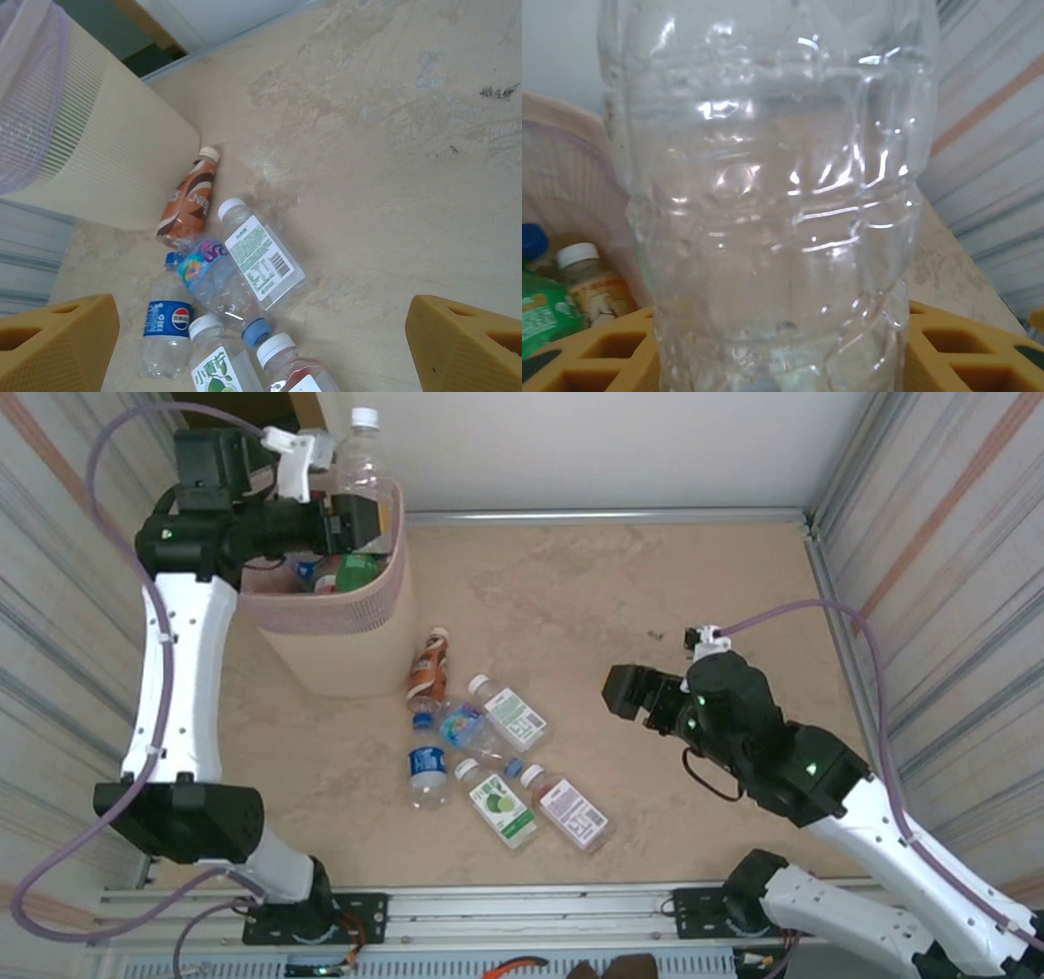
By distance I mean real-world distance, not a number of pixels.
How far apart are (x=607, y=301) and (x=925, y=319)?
0.847 feet

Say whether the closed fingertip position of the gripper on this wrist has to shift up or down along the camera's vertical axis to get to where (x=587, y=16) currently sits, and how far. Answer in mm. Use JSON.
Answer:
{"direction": "up", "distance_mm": 276}

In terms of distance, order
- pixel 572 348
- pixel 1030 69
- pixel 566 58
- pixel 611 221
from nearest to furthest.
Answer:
pixel 572 348 < pixel 611 221 < pixel 566 58 < pixel 1030 69

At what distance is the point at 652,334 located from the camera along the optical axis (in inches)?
2.76

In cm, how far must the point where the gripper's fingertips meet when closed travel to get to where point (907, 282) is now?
62.9

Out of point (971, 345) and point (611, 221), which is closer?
point (971, 345)

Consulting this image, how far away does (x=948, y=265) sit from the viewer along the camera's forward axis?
728 millimetres

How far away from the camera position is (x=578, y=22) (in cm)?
43.0

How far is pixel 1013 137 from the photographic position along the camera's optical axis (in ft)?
2.316

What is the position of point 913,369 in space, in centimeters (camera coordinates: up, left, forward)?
(-3.6, -2.7, 6.5)

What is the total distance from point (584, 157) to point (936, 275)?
2.317 ft

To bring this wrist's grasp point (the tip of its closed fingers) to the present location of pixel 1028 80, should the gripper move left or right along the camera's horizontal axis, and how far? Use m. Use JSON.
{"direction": "right", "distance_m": 0.521}

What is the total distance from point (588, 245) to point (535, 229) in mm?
43

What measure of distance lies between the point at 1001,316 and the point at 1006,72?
1.781ft

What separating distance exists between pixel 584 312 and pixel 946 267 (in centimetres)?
71.7

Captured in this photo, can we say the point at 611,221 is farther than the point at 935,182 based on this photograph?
No

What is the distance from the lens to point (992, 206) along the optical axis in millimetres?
773

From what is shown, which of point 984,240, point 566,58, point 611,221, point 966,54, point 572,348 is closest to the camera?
point 572,348

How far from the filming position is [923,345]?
64mm

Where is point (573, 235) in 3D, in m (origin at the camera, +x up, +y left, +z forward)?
(-0.039, 0.193, 0.295)

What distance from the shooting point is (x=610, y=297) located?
0.849 feet

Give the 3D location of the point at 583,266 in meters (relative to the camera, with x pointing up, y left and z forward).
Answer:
(-0.062, 0.167, 0.269)

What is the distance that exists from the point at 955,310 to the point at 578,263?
0.697 meters

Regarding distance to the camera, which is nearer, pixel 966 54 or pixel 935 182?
pixel 966 54

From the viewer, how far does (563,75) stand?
477mm

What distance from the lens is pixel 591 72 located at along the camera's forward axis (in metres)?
0.498

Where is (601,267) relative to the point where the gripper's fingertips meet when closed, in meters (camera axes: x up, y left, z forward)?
(-0.030, 0.156, 0.181)
